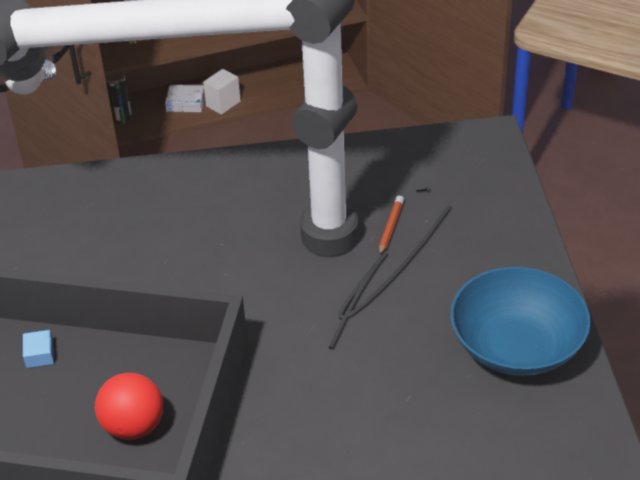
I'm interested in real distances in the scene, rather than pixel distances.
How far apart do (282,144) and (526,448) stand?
58.2 cm

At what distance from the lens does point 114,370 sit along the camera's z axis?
58.36 inches

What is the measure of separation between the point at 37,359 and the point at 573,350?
604 millimetres

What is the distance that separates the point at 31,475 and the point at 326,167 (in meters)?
0.486

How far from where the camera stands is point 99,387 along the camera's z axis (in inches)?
57.68

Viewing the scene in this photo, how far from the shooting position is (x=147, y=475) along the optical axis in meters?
1.288

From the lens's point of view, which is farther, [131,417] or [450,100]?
[450,100]

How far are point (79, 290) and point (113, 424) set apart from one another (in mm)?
188

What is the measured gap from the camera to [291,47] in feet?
11.223

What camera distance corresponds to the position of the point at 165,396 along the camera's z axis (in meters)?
1.453

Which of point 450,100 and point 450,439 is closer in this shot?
point 450,439

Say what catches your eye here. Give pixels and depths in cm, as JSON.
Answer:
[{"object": "pencil", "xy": [391, 224], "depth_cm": 163.0}, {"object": "block", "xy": [38, 348], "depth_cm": 148.1}]

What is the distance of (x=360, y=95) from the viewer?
3.338 meters

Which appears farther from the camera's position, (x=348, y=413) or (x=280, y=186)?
(x=280, y=186)

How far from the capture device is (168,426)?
142.2 cm

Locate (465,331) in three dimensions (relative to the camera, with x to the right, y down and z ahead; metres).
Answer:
(0.166, 0.104, 1.485)

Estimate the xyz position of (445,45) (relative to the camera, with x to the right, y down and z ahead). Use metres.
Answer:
(0.290, -0.449, 3.011)

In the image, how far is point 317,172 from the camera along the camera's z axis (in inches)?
60.32
